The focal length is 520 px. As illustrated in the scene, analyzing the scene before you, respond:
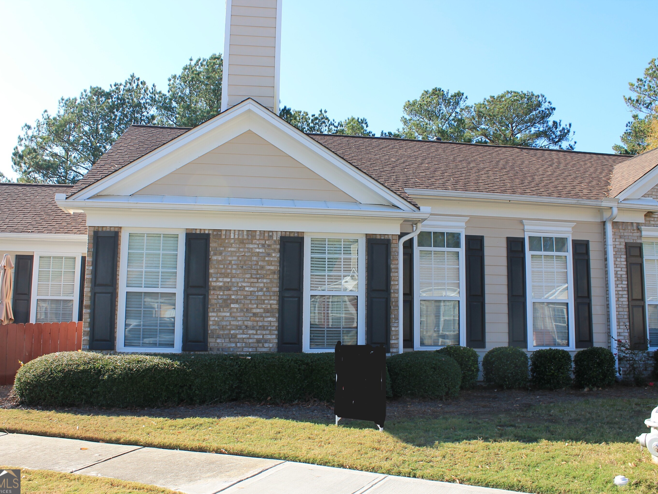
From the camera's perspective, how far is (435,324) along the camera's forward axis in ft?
36.5

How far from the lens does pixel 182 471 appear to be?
509 cm

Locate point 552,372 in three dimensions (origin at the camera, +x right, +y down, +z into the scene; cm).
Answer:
(444, 249, 1041)

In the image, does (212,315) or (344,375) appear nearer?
(344,375)

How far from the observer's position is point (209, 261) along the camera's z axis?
9179 mm

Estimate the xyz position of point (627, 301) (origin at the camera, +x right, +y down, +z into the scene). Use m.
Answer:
(6.67, 1.23, 11.76)

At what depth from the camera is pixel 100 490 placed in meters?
4.38

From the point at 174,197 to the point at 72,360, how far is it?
319 cm

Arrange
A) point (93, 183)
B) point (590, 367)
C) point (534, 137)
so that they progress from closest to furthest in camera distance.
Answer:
point (93, 183), point (590, 367), point (534, 137)

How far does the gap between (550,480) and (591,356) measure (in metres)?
6.45

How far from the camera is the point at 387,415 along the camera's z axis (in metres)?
7.85

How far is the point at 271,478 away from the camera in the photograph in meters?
4.95

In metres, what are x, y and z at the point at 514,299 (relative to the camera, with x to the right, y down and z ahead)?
(4.04, 1.15, 11.40)

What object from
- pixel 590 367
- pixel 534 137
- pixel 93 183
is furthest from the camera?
pixel 534 137

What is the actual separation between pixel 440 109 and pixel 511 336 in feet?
102

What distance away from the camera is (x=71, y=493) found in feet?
14.1

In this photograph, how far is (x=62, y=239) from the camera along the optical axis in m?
11.8

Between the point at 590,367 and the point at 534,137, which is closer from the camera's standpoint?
the point at 590,367

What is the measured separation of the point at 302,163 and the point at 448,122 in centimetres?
3174

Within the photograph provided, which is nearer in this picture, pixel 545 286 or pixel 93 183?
pixel 93 183

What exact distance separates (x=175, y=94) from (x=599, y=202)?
31.4 m

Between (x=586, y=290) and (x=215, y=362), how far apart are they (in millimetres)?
8387

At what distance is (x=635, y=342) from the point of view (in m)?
11.7
